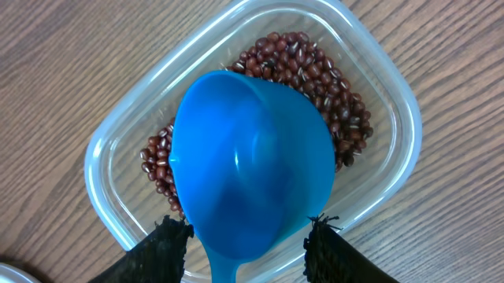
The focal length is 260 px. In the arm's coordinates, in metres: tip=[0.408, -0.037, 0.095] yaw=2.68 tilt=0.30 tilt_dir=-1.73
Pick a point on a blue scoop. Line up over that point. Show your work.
Blue scoop: pixel (253, 153)
Spot straight below the gripper: (258, 188)
Offset right in the picture: about -0.003 m
Offset up in the picture: about 0.019 m
Picture right, in the arm's axes = (cos(yaw), sin(yaw)) = (cos(2.68), sin(2.68)) = (-0.895, 0.445)
Picture up, in the arm's axes = (-sin(yaw), cos(yaw)) = (-0.445, -0.895)
Move = offset right * picture right + offset up * picture up = -0.003 * (-0.895, 0.445) + 0.019 * (-0.445, -0.895) = (-0.006, -0.018) m
New position = tip + move = (0.408, -0.037) + (-0.006, -0.018) = (0.402, -0.055) m
Length of the move = sqrt((-0.006)^2 + (-0.018)^2) = 0.019 m
Lined up already (within 0.02 m)? 0.019 < 0.02, so yes
